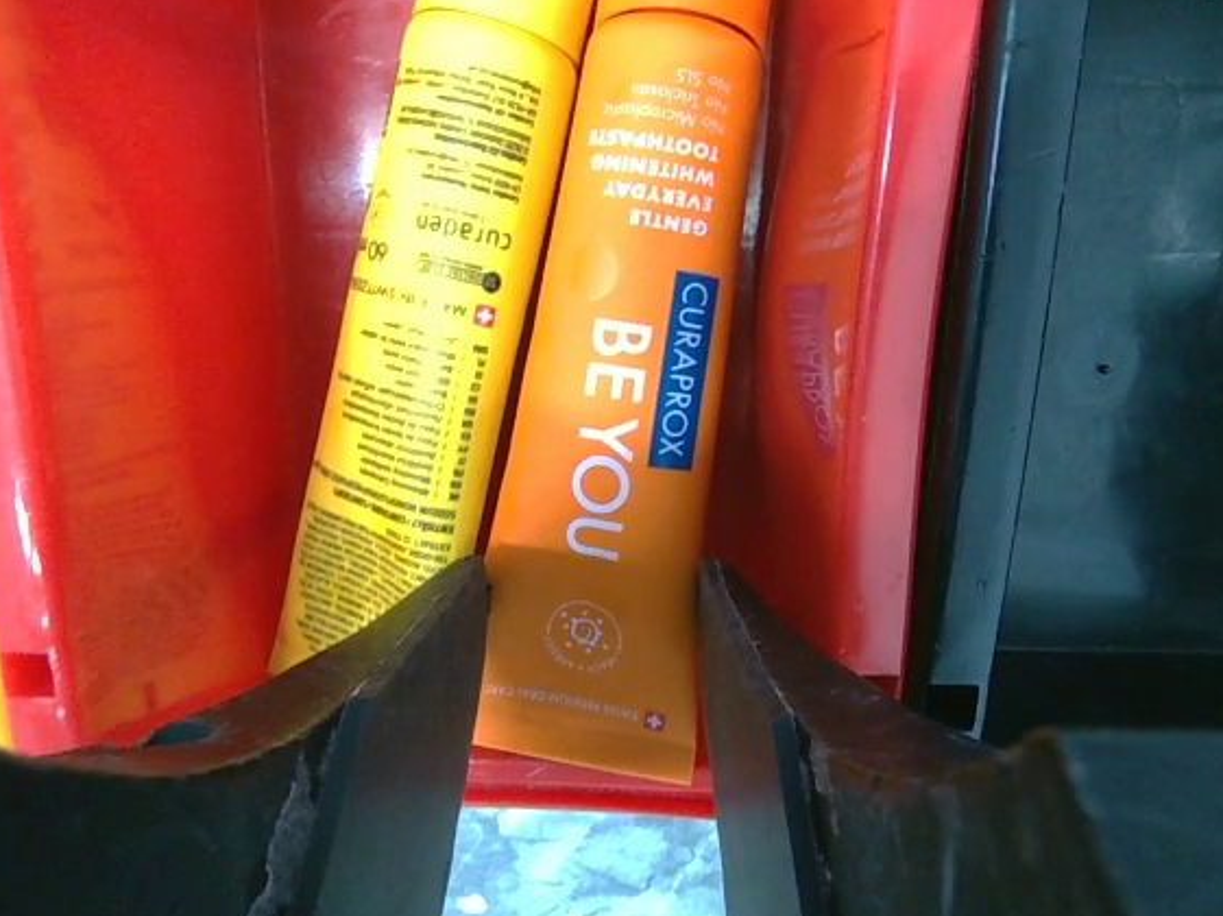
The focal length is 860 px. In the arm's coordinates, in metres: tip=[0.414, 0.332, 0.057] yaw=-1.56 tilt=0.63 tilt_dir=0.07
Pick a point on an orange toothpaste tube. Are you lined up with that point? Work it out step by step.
Orange toothpaste tube: pixel (600, 509)
Spot straight below the gripper: (588, 579)
Offset right in the picture ≈ 0.002 m
Offset up in the picture ≈ 0.013 m
Picture right, in the arm's axes = (cos(yaw), sin(yaw)) = (cos(-1.56), sin(-1.56)) = (0.011, -1.000)
Picture up, in the arm's axes = (-sin(yaw), cos(yaw)) = (1.000, 0.011)
Move = offset right × picture right + offset up × picture up = 0.002 × (0.011, -1.000) + 0.013 × (1.000, 0.011) = (0.013, -0.002) m
Goal = tip + move = (0.414, 0.332) + (0.013, -0.002) = (0.427, 0.330) m
Length of the move = √(0.013² + (-0.002)²) = 0.013 m
Lined up (within 0.02 m)? 0.013 < 0.02, so yes
